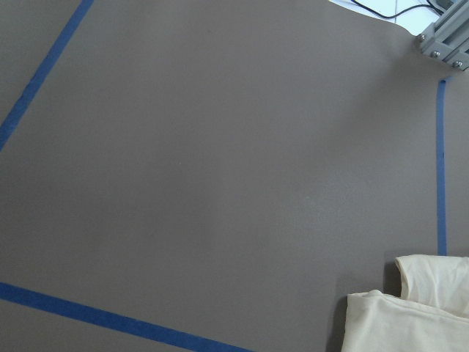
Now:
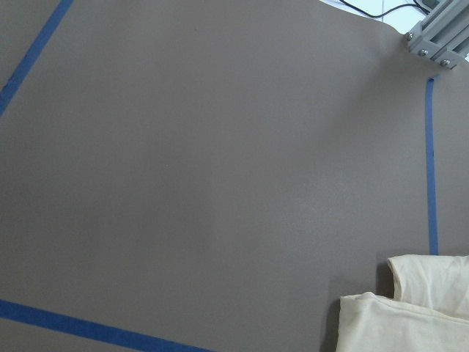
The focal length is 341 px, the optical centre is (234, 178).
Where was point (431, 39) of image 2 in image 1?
[443, 41]
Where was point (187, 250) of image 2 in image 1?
[199, 245]
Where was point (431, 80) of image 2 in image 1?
[443, 81]
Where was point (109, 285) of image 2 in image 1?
[124, 277]
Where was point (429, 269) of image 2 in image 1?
[436, 269]
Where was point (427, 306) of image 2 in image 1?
[434, 305]
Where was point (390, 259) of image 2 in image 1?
[397, 258]
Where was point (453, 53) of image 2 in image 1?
[465, 54]
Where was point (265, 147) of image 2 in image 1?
[276, 147]
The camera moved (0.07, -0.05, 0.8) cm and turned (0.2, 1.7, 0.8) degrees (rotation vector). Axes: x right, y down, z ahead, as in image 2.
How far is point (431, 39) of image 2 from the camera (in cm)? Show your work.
In image 1: (443, 41)
Lens distortion: small
With the camera's turn undone = (443, 41) rotated by (-0.2, -1.7, -0.8) degrees = (427, 42)
Disparity in x = 427 - 431 = -4 px, too small to triangulate
Depth by eye ≈ 40.5 cm
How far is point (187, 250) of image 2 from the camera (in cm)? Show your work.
In image 1: (199, 245)
Lens distortion: small
With the camera's turn undone = (199, 245) rotated by (-0.2, -1.7, -0.8) degrees = (190, 247)
Disparity in x = 190 - 187 = 3 px, too small to triangulate
Depth by eye ≈ 26.1 cm
